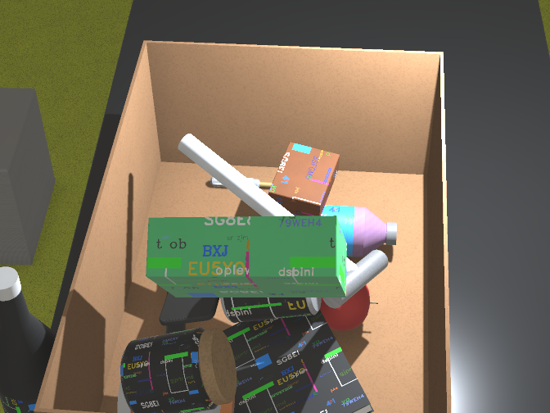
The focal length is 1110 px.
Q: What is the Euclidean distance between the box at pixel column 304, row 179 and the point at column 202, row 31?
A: about 0.52 metres
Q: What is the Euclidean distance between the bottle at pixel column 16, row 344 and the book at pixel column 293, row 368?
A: about 0.33 metres
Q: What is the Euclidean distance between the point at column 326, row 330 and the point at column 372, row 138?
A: about 0.36 metres
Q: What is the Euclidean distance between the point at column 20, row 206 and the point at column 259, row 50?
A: about 1.32 metres
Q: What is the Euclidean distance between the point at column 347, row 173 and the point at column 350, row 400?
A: about 0.48 metres
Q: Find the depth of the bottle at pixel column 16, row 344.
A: about 1.12 metres
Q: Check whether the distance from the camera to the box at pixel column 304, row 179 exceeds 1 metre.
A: yes
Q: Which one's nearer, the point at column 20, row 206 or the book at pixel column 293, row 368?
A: the book at pixel column 293, row 368
